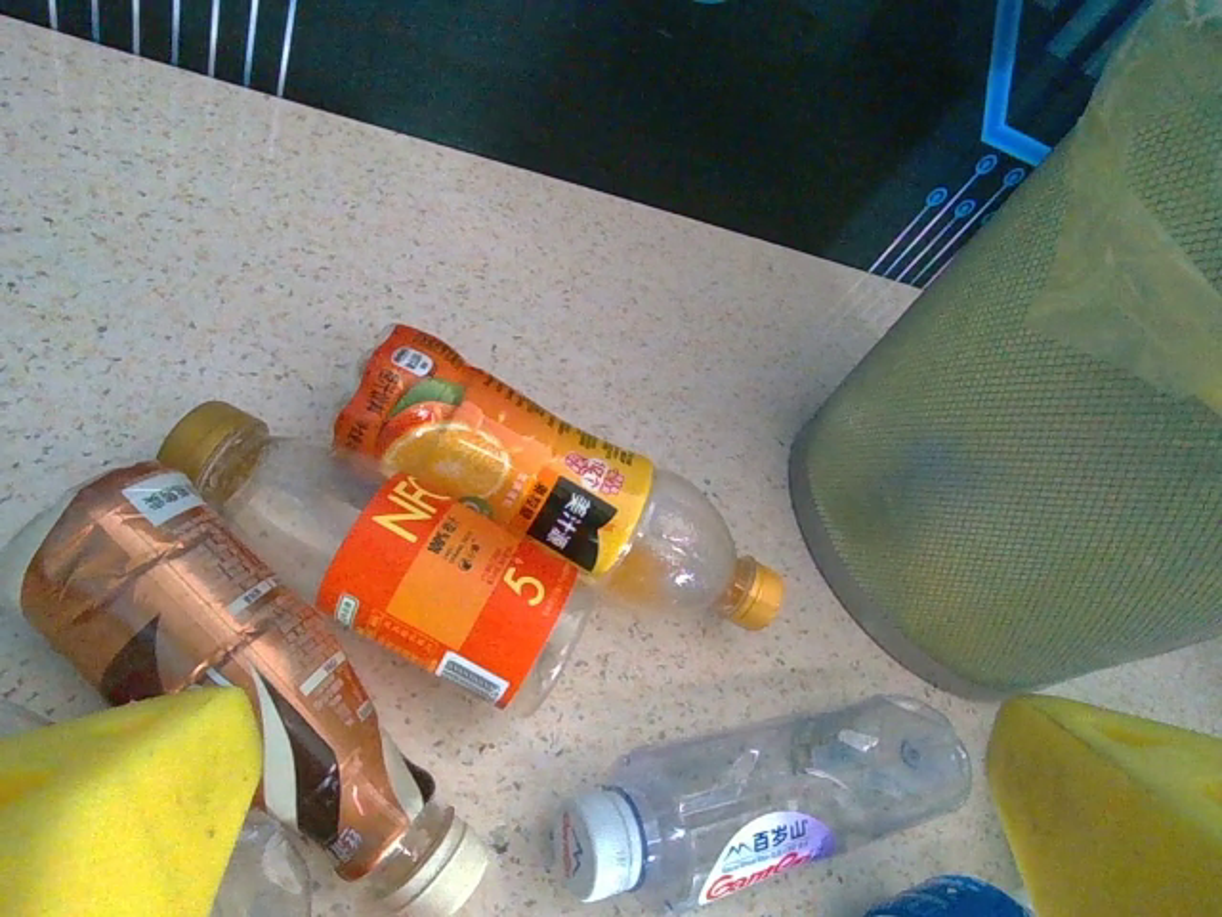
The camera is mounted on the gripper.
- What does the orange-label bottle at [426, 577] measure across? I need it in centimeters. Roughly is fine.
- Approximately 8 cm.
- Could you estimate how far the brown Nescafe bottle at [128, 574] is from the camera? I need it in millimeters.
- Somewhere near 202 mm.
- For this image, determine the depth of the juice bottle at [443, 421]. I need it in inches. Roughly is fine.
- The juice bottle at [443, 421] sits about 11 in away.
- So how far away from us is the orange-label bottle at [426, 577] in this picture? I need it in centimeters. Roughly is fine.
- Roughly 25 cm.
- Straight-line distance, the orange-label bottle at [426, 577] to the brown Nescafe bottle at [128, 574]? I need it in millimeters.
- That's roughly 85 mm.
